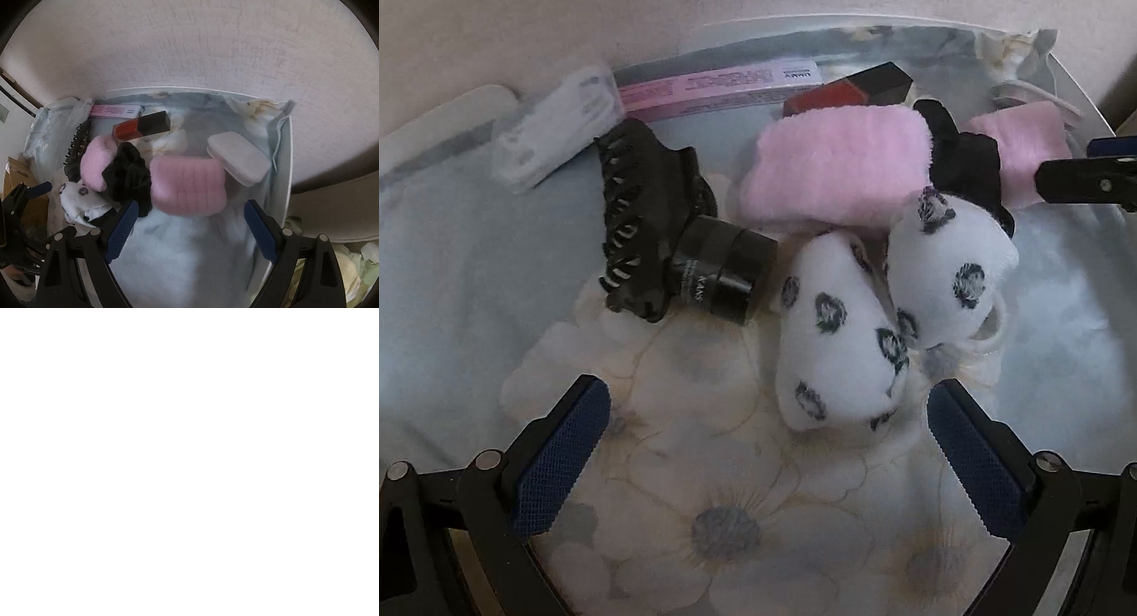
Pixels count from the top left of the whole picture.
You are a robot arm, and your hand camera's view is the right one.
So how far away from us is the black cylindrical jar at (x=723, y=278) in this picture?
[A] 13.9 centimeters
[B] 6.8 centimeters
A
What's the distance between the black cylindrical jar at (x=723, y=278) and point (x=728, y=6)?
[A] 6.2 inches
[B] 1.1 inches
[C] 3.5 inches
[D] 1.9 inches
A
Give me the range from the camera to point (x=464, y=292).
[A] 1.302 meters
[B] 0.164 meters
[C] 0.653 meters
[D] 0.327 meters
B
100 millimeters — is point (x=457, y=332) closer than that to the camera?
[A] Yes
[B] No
B
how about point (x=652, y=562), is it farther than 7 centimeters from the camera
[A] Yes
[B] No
A
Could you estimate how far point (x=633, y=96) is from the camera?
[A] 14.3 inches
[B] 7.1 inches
B
